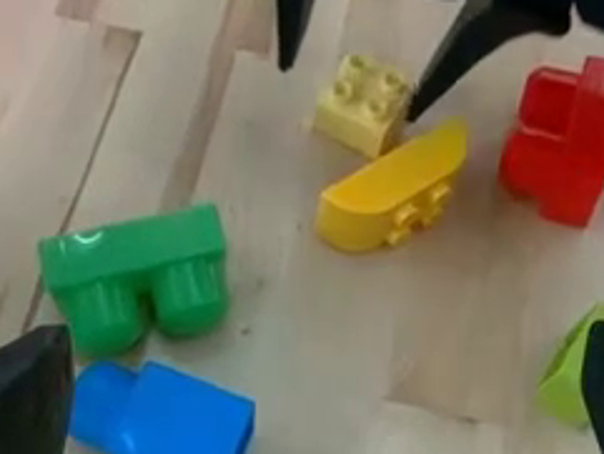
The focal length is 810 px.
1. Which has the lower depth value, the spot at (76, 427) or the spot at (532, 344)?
the spot at (76, 427)
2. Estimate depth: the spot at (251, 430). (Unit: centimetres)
26.9 centimeters
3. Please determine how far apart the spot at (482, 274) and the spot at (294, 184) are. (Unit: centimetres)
8.2 centimeters
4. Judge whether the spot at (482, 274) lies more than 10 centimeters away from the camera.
yes
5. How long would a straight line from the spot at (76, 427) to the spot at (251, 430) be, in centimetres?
5.7 centimeters
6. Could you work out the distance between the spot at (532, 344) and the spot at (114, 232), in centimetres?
15.9 centimeters
